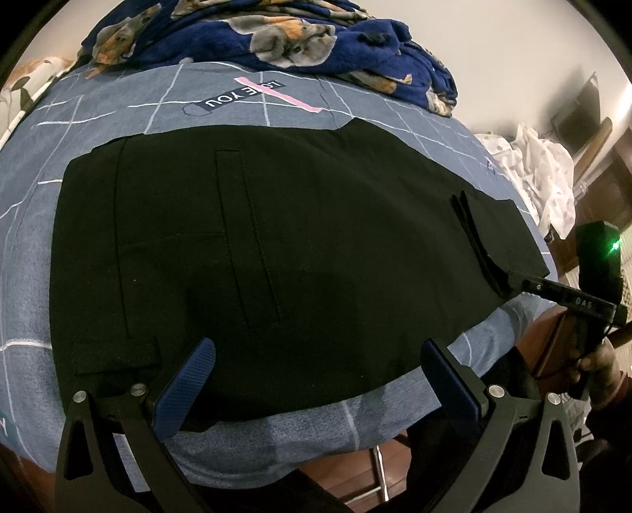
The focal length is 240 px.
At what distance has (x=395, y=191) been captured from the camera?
0.203m

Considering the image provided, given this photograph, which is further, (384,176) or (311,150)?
(384,176)

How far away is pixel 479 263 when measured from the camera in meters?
0.217

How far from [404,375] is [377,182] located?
152 mm

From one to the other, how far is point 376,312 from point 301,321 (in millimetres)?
47

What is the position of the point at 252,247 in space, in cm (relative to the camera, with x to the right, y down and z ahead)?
(-3.4, -1.0, 12.4)

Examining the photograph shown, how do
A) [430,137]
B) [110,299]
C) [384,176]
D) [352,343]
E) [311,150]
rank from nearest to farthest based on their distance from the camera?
[110,299], [352,343], [311,150], [384,176], [430,137]

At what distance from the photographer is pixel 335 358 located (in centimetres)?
12.1

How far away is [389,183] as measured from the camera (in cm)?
20.5

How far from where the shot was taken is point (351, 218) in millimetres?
160

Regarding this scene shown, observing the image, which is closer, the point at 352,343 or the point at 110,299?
the point at 110,299

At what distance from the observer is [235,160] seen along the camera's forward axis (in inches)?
5.40

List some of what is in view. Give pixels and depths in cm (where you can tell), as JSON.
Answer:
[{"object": "blue checked bed sheet", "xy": [276, 430], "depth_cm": 10.0}, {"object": "dark blue animal-print blanket", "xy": [276, 35]}]

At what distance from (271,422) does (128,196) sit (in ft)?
0.461

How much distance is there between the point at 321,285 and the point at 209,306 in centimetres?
6.0

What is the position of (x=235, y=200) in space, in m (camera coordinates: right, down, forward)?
(-0.046, -0.038, 0.129)

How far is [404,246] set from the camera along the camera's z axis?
0.172m

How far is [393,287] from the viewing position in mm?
152
